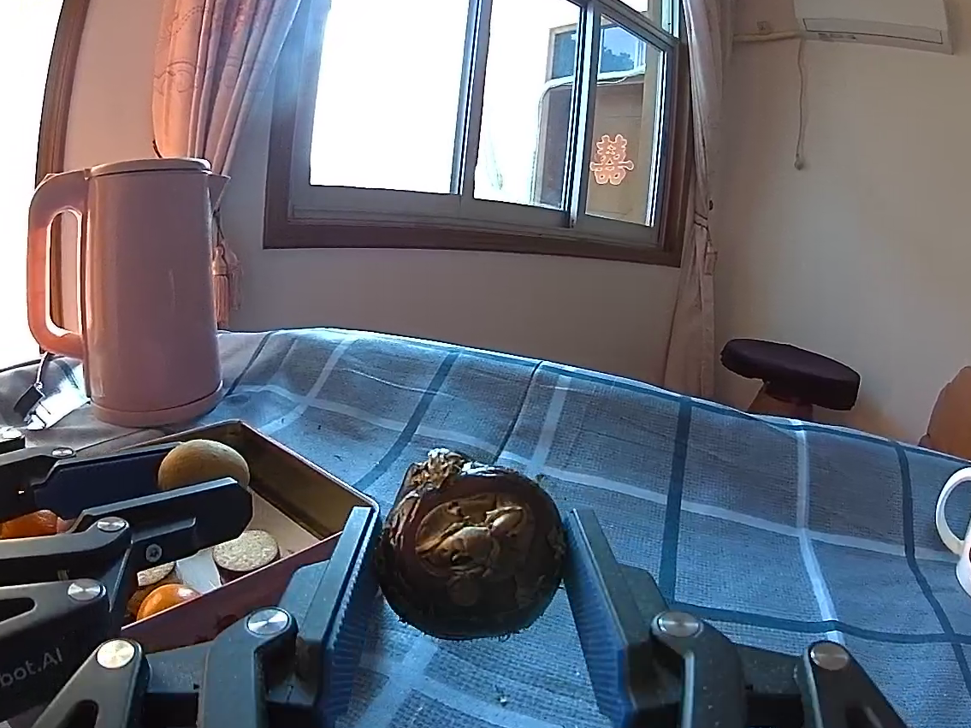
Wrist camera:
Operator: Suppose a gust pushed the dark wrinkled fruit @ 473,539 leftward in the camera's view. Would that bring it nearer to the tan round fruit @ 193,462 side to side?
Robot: Yes
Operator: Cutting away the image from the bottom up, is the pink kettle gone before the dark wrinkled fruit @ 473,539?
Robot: No
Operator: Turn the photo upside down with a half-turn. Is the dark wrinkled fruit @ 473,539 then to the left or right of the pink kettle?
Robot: Left
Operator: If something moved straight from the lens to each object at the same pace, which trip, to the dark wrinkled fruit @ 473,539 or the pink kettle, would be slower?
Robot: The pink kettle
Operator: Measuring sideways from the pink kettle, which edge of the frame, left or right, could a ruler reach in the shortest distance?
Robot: Left
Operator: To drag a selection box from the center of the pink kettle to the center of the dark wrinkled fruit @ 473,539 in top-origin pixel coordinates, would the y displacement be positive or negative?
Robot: Positive
